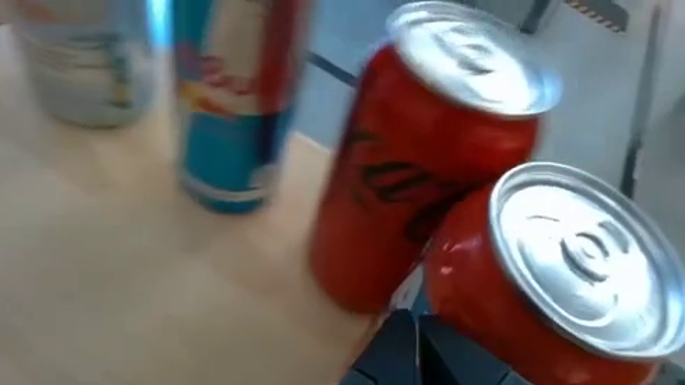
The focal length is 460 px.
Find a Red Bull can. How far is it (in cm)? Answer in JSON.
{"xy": [239, 37], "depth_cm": 14.6}
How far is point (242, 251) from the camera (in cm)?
22.1
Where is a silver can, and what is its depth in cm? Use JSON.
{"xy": [84, 39], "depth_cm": 18.5}
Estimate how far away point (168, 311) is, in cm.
19.4
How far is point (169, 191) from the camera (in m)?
0.23
